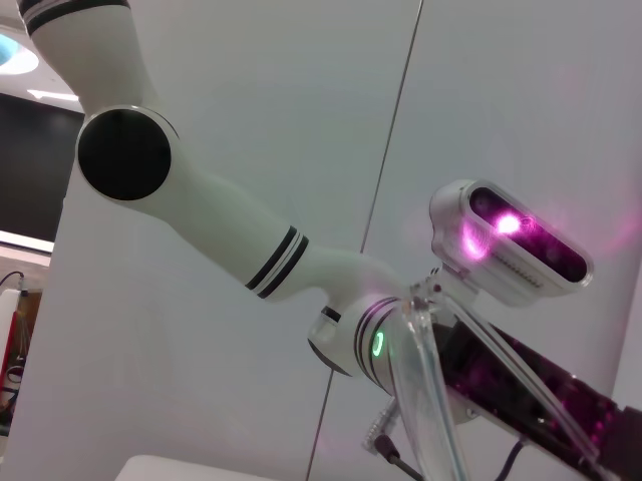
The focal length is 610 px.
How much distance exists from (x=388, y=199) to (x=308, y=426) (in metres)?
0.318

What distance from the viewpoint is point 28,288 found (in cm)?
230.4

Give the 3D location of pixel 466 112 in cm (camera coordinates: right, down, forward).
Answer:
(18.3, -17.0, 80.0)

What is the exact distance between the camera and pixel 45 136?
3665 millimetres

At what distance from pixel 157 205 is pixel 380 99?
46.0 centimetres

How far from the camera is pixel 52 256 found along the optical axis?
2.585 feet

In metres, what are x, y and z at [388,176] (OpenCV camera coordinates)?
(0.080, -0.086, 0.796)

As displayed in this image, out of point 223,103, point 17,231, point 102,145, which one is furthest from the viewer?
point 17,231

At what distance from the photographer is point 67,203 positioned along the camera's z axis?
30.88 inches

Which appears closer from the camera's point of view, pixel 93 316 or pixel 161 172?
pixel 161 172

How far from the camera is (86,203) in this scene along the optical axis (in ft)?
2.577

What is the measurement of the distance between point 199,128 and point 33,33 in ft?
1.341

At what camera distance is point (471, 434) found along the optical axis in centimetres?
81.6

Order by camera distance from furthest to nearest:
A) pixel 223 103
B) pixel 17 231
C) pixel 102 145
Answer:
pixel 17 231 → pixel 223 103 → pixel 102 145

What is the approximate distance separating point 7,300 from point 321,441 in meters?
1.811

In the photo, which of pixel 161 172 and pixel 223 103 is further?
pixel 223 103

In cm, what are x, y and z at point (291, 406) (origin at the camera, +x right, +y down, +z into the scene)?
(-4.8, 21.8, 80.5)

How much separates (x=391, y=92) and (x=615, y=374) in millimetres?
481

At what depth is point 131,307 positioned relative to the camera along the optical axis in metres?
0.793

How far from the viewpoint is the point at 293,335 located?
0.803 m

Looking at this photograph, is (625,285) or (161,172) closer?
(161,172)

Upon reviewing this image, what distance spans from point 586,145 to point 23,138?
11.367ft

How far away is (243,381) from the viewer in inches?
31.54
